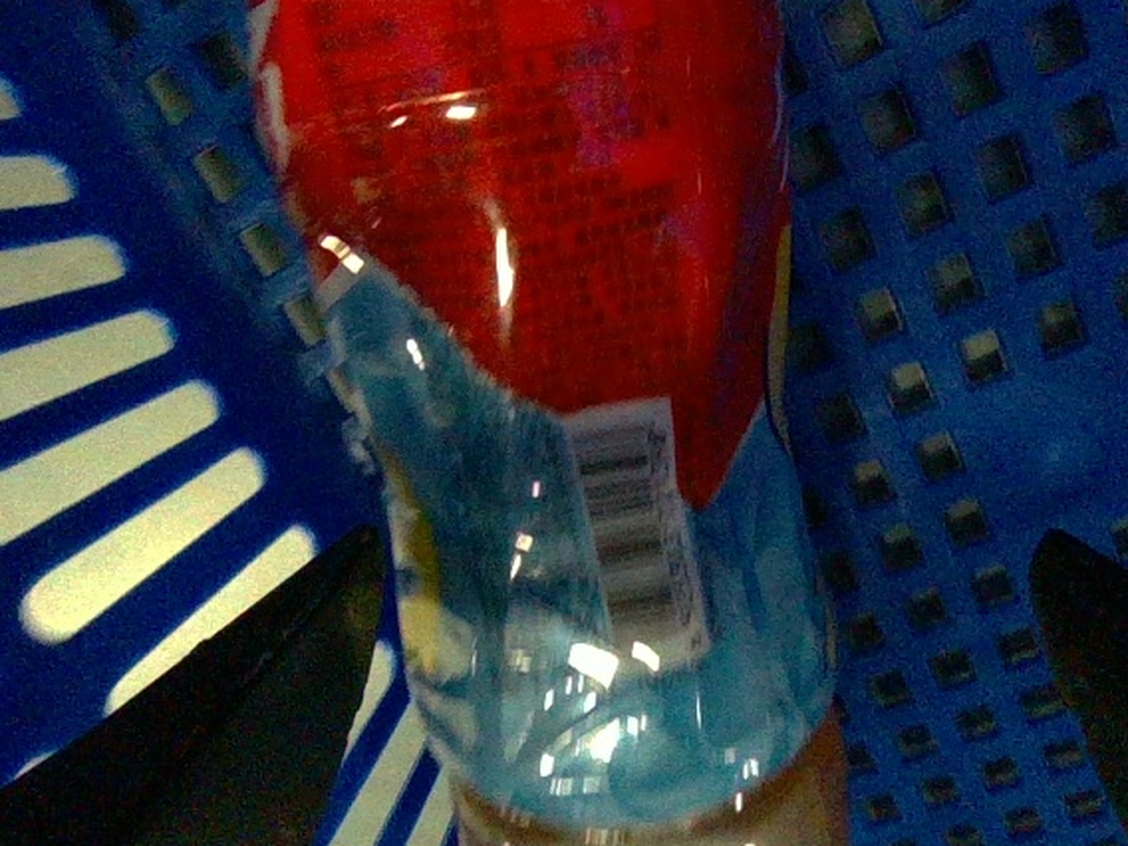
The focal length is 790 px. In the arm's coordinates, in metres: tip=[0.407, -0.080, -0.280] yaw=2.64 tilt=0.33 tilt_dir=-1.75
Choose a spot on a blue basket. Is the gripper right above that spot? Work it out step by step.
Blue basket: pixel (993, 193)
Where the gripper would land: (698, 558)
Gap right in the picture ≈ 0.044 m
Gap up in the picture ≈ 0.047 m
Picture right, in the arm's axes = (cos(yaw), sin(yaw)) = (cos(2.64), sin(2.64)) = (-0.877, 0.481)
Picture up, in the arm's axes = (-sin(yaw), cos(yaw)) = (-0.481, -0.877)
Move = gap right × picture right + gap up × picture up = 0.044 × (-0.877, 0.481) + 0.047 × (-0.481, -0.877) = (-0.061, -0.020) m
Goal = tip + move = (0.407, -0.080) + (-0.061, -0.020) = (0.346, -0.100) m
Length of the move = √((-0.061)² + (-0.020)²) = 0.064 m
Lined up (within 0.02 m)? 0.064 ≥ 0.02, so no
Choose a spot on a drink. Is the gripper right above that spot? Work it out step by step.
Drink: pixel (539, 193)
Where the gripper would land: (698, 558)
Gap right in the picture ≈ -0.014 m
Gap up in the picture ≈ 0.045 m
Picture right, in the arm's axes = (cos(yaw), sin(yaw)) = (cos(2.64), sin(2.64)) = (-0.877, 0.481)
Picture up, in the arm's axes = (-sin(yaw), cos(yaw)) = (-0.481, -0.877)
Move = gap right × picture right + gap up × picture up = -0.014 × (-0.877, 0.481) + 0.045 × (-0.481, -0.877) = (-0.009, -0.046) m
Goal = tip + move = (0.407, -0.080) + (-0.009, -0.046) = (0.398, -0.126) m
Length of the move = √((-0.009)² + (-0.046)²) = 0.047 m
Lined up (within 0.02 m)? 0.047 ≥ 0.02, so no
